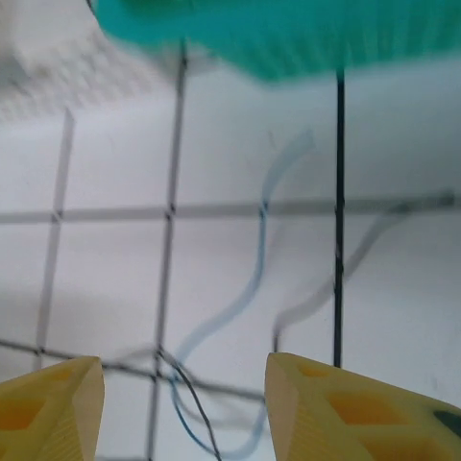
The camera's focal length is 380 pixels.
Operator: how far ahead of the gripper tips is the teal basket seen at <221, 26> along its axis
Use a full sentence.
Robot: Along the tool axis, the teal basket seen at <221, 26> sits beyond the tool tip by 2.8 inches.
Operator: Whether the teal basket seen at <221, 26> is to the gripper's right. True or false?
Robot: True
